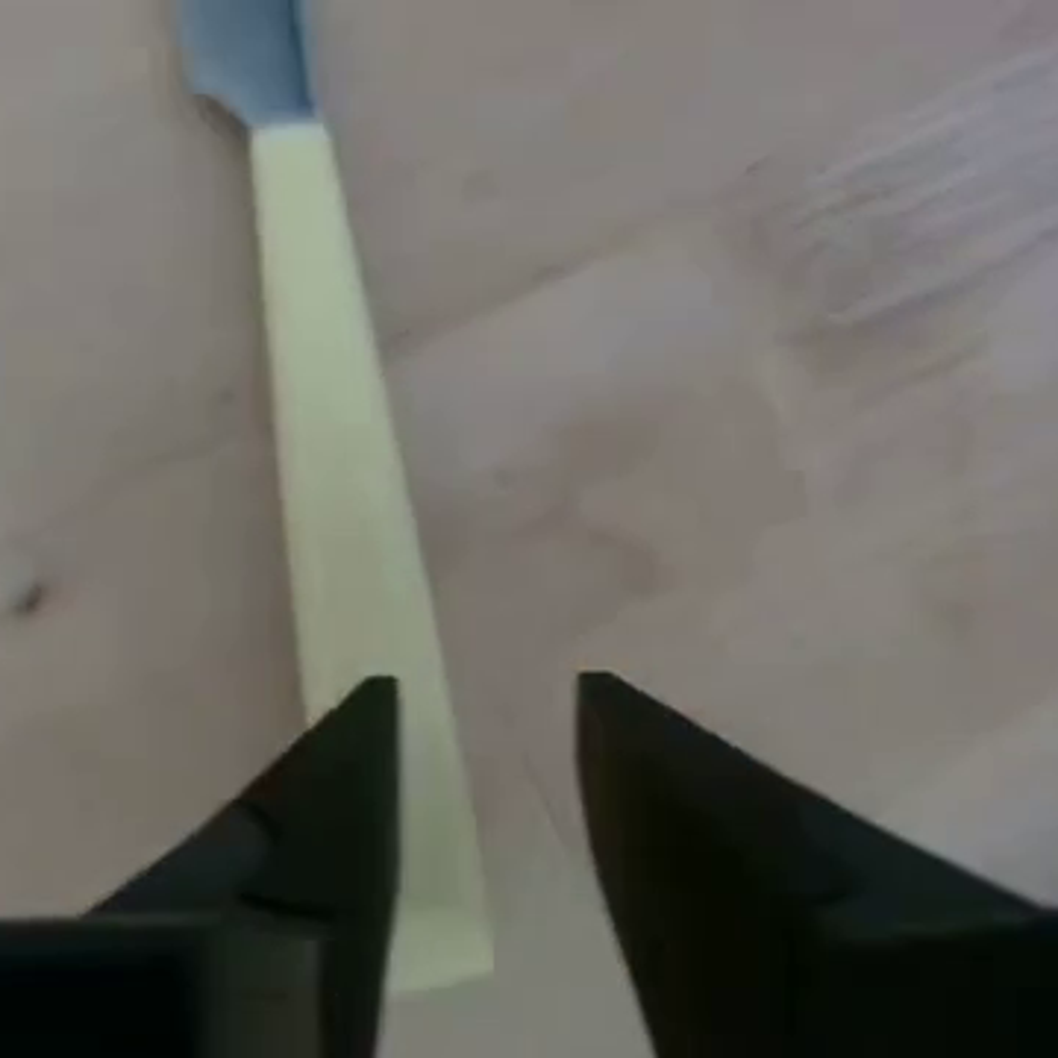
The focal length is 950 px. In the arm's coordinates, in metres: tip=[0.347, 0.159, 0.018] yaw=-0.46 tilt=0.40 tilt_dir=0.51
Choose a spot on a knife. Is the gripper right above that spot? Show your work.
Knife: pixel (357, 483)
Where the gripper would land: (422, 672)
Error right in the picture ≈ -0.008 m
Error up in the picture ≈ 0.026 m
Picture right, in the arm's axes = (cos(yaw), sin(yaw)) = (cos(-0.46), sin(-0.46)) = (0.896, -0.444)
Picture up, in the arm's axes = (-sin(yaw), cos(yaw)) = (0.444, 0.896)
Move = error right × picture right + error up × picture up = -0.008 × (0.896, -0.444) + 0.026 × (0.444, 0.896) = (0.004, 0.027) m
Goal = tip + move = (0.347, 0.159) + (0.004, 0.027) = (0.351, 0.186) m
Distance to move = √(0.004² + 0.027²) = 0.027 m
Lined up (within 0.02 m)? 0.027 ≥ 0.02, so no
